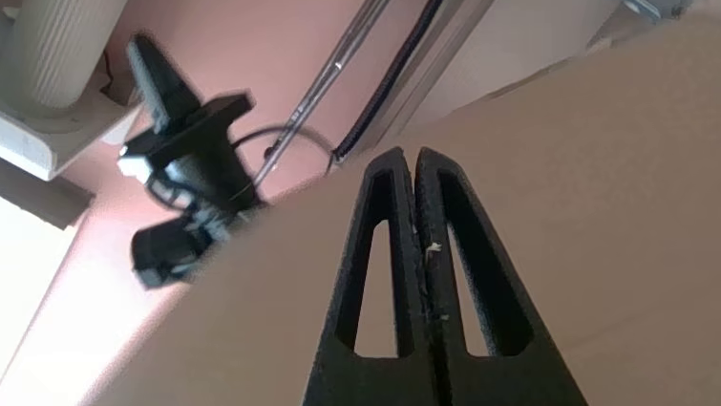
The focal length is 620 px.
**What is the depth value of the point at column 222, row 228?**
47.9 centimetres

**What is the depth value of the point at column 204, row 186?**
48.2 centimetres

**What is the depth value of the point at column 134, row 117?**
136.3 centimetres

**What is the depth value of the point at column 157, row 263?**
49.2 centimetres

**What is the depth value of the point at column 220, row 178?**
48.5 centimetres

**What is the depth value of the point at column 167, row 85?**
49.3 centimetres

